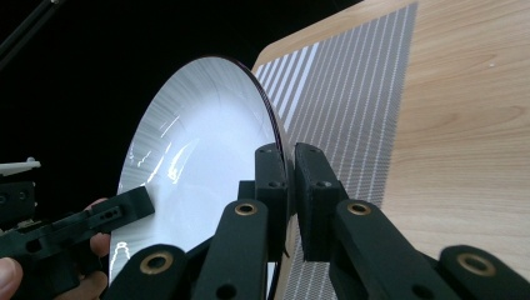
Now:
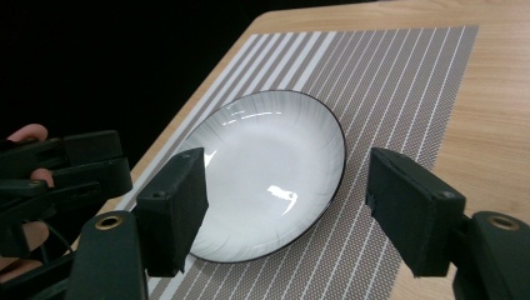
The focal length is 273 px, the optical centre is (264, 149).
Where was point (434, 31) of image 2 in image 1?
[387, 16]
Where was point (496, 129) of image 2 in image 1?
[438, 69]
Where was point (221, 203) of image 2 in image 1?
hidden
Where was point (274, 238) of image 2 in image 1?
hidden
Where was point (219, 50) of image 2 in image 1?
hidden
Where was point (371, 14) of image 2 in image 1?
[342, 20]
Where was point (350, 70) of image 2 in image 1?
[333, 66]
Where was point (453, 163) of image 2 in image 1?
[411, 103]
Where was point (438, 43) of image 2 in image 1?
[391, 24]
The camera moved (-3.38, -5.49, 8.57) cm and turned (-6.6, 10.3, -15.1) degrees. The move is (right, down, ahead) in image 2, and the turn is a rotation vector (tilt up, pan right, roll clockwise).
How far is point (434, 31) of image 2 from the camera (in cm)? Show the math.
Match in image 1: (387, 16)
Lens distortion: small
With the camera's turn undone = (387, 16) rotated by (6.6, -10.3, 15.1) degrees = (370, 17)
Shift in x = 370 - 434 = -64 px
Pixels from centre = 370 - 264 = 106 px
Depth = (focal length × move right - pixels from centre × move ahead) / shift = (273 × (-3.38) - 106 × 8.57) / (-64) = (-922.74 - 908.42) / (-64) = -1831.16 / (-64) = 28.6 cm
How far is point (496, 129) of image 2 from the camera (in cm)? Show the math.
Match in image 1: (438, 69)
Lens distortion: small
With the camera's turn undone = (438, 69) rotated by (6.6, -10.3, 15.1) degrees = (397, 83)
Shift in x = 397 - 496 = -99 px
Pixels from centre = 397 - 264 = 133 px
Depth = (focal length × move right - pixels from centre × move ahead) / shift = (273 × (-3.38) - 133 × 8.57) / (-99) = (-922.74 - 1139.81) / (-99) = -2062.55 / (-99) = 20.8 cm
